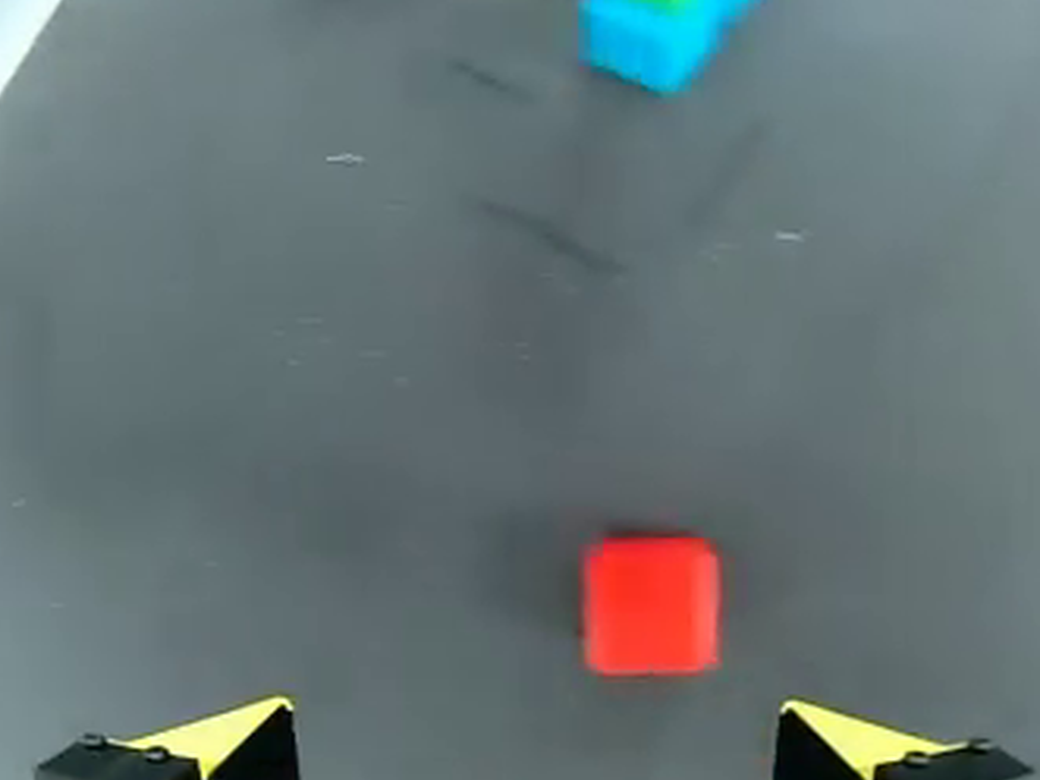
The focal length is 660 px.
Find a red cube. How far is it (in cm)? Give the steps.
Location: (651, 583)
Endpoints: (651, 539), (651, 674)
Apparent size = 674 - 539 = 135 px
Physical size ≈ 3.4 cm
Distance from the camera = focal length · physical size / apparent size = 660 · 3.4 / 135 = 16.6 cm
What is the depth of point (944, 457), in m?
0.173
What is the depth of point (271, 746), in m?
0.100
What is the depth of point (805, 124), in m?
0.173
